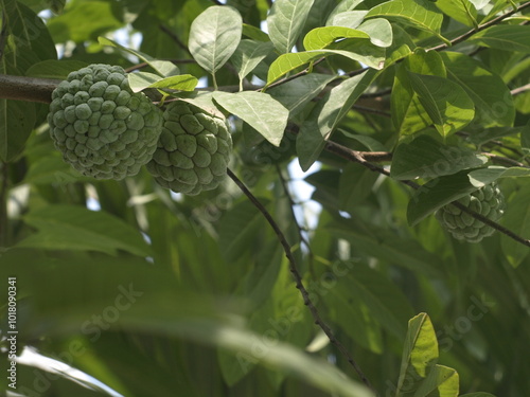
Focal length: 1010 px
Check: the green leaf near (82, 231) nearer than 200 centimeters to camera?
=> yes
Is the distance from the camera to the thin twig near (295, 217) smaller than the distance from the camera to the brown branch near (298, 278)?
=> no
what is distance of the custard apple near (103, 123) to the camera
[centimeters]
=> Around 63 centimeters.
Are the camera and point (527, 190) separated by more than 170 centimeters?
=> no
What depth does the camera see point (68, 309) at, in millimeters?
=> Somewhere near 418 millimeters.
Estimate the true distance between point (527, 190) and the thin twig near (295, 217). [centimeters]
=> About 21 centimeters apart.
